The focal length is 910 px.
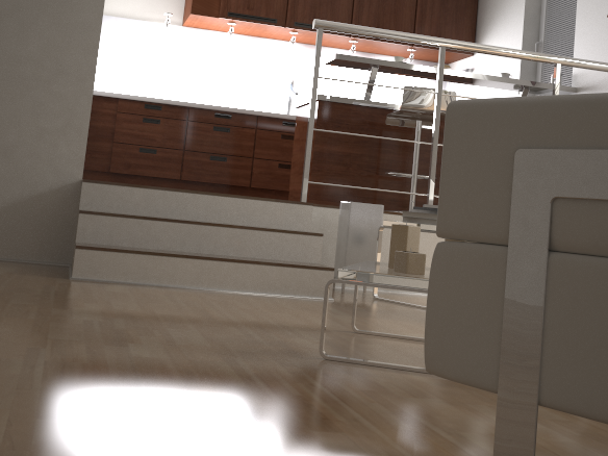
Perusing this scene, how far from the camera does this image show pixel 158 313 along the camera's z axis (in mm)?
3198

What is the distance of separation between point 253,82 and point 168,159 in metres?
1.33

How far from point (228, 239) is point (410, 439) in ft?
9.32

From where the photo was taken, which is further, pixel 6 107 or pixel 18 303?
pixel 6 107

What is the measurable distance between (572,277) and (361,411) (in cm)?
89

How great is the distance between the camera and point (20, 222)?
4738 mm

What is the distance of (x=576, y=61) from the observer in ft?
18.1

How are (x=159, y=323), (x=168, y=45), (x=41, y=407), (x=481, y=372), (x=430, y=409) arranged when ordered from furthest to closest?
(x=168, y=45), (x=159, y=323), (x=430, y=409), (x=41, y=407), (x=481, y=372)

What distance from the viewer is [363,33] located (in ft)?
17.0

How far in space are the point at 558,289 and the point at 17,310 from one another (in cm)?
214

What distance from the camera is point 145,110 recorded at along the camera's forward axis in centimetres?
779

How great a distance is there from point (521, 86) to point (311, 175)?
5.63 feet

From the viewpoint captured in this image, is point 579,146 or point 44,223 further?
point 44,223

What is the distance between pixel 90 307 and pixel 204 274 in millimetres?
1096

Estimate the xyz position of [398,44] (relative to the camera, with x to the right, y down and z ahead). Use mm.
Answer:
(878, -1703, 8345)

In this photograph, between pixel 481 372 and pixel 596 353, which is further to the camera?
pixel 481 372

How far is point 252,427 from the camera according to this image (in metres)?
1.71

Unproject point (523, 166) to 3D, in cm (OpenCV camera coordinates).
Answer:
(29, -8, 119)

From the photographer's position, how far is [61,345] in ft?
7.75

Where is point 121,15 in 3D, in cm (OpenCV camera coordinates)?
(-171, -198, 833)

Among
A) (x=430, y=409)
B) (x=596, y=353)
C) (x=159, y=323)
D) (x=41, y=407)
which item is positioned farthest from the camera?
(x=159, y=323)

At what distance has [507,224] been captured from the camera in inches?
47.8

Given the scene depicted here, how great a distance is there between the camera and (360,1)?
27.0ft
